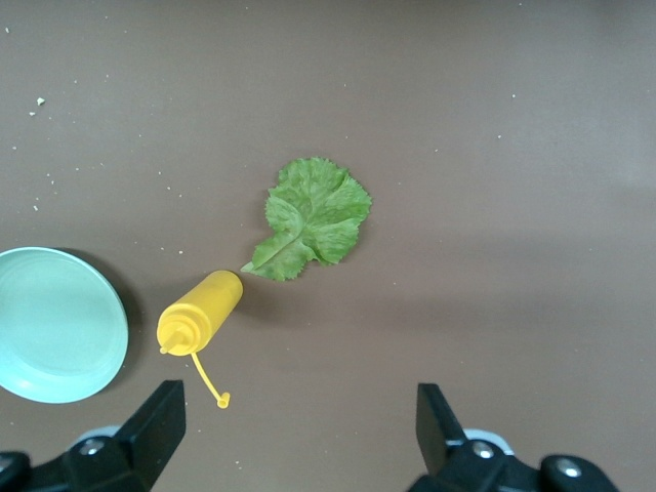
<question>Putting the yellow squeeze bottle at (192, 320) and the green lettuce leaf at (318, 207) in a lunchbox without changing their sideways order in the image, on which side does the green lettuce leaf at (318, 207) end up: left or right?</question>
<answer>Right.</answer>
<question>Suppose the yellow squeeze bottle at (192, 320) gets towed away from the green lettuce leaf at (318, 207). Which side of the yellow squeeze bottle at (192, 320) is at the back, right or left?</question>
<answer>Right.</answer>
